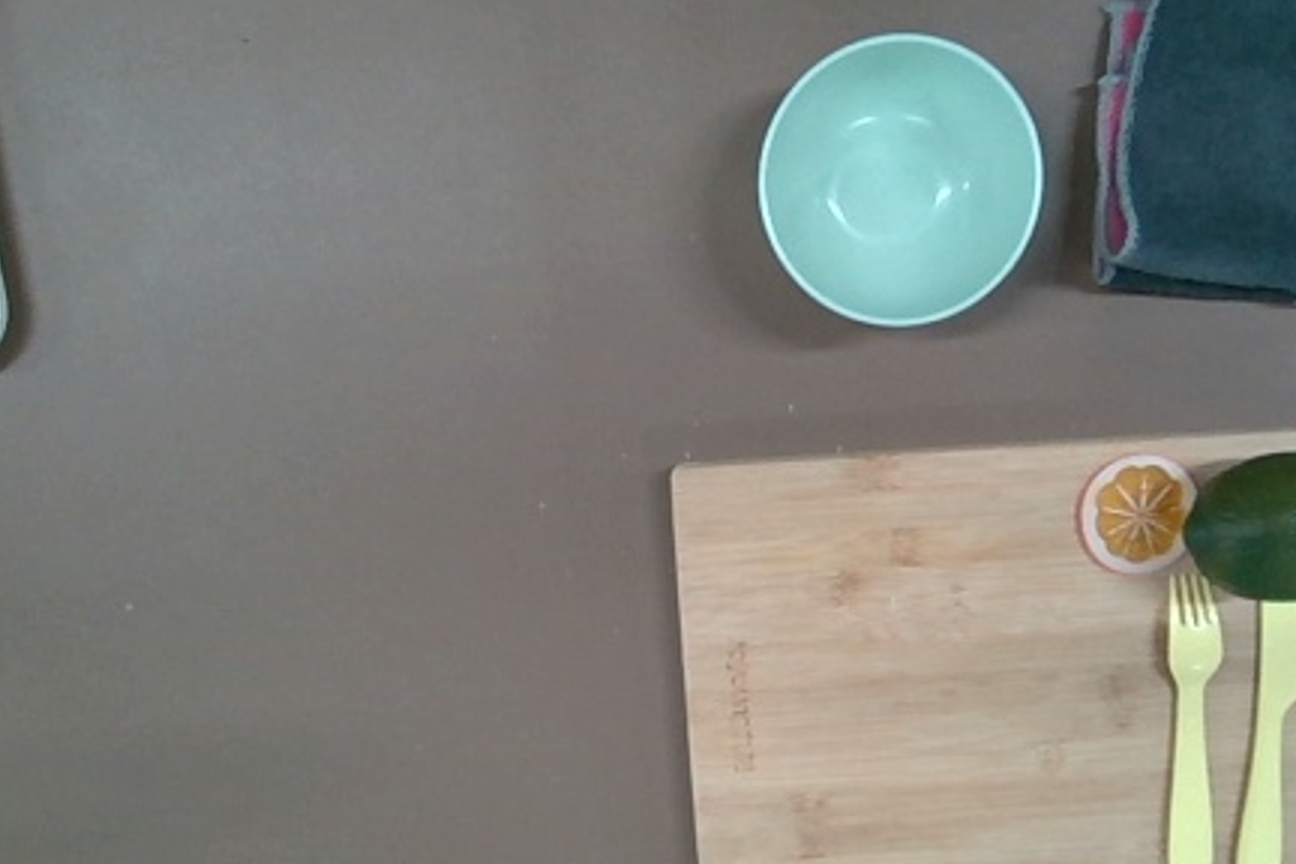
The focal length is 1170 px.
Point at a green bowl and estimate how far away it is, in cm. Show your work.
Location: (904, 142)
Endpoints: (798, 282), (1004, 76)
Size in the image = sqrt((1004 - 798)**2 + (282 - 76)**2) = 291 px
Physical size ~ 12.0 cm
Distance = focal length * physical size / size in the image = 1170 * 12.0 / 291 = 48.2 cm
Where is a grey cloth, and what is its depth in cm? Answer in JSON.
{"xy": [1237, 97], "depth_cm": 51.5}
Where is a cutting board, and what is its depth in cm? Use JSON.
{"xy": [931, 697], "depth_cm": 57.3}
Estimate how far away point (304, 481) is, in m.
0.571
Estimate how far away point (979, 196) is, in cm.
51.4
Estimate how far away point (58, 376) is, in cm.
56.2
